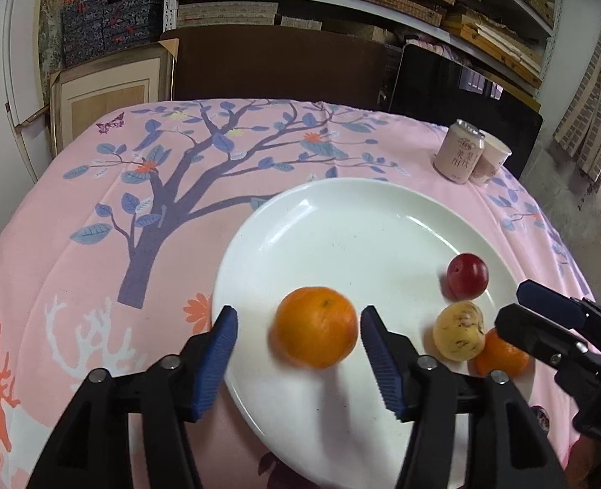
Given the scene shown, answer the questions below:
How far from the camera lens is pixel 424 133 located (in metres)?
0.474

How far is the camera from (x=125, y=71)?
680mm

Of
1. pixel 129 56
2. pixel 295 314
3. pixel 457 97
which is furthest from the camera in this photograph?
pixel 457 97

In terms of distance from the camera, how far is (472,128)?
1.041 ft

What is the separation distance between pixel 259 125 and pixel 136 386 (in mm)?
370

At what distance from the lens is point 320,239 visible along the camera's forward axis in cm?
21.5

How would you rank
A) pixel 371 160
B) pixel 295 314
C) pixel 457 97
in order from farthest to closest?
pixel 457 97, pixel 371 160, pixel 295 314

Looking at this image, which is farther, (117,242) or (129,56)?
(129,56)

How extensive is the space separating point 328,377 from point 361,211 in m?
0.150

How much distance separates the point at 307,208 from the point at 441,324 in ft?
0.454

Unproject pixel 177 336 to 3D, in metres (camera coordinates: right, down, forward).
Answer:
(-0.082, 0.061, 0.152)

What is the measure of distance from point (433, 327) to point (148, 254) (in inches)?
9.23

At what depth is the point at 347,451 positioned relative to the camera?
111mm

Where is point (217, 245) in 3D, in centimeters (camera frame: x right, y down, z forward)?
(-6.7, 0.1, 20.5)

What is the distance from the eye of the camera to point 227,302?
141mm

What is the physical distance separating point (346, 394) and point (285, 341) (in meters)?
0.055

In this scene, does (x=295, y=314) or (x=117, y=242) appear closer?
(x=295, y=314)

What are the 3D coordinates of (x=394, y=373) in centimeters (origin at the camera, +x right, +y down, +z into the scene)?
(3.1, 4.2, 7.4)

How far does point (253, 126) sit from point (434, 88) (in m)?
0.908

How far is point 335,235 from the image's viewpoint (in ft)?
0.729

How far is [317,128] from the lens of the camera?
378 millimetres

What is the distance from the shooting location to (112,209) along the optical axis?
0.213 metres
